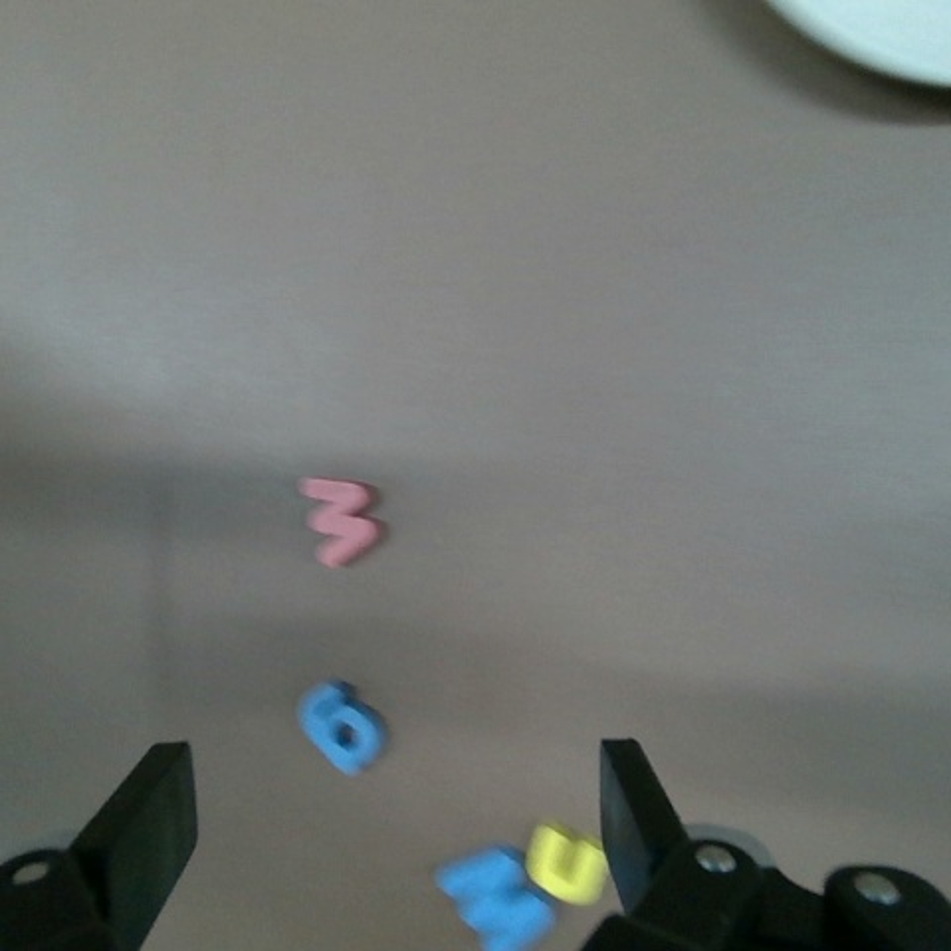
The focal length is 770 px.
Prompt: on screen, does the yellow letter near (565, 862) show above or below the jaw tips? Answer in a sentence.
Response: The yellow letter near (565, 862) appears below the jaw tips in the image.

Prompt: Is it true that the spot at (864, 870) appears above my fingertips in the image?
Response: No.

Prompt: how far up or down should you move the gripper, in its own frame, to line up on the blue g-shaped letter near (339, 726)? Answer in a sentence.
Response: The up/down offset of the blue g-shaped letter near (339, 726) from the tool axis, in the tool frame, is 2.2 in down.

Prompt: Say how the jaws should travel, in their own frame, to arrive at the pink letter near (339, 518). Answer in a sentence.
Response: In the gripper frame, the offset from the fingertips to the pink letter near (339, 518) is 1.2 in to the left, 1.1 in up and 5.8 in forward.

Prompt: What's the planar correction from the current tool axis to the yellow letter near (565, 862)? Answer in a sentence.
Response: To aim the arm at the yellow letter near (565, 862), jog it 2.2 in to the right and 3.9 in down.

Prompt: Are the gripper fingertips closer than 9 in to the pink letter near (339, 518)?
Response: Yes

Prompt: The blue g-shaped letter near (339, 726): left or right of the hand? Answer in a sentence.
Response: The lateral correction needed for the blue g-shaped letter near (339, 726) is to the left.

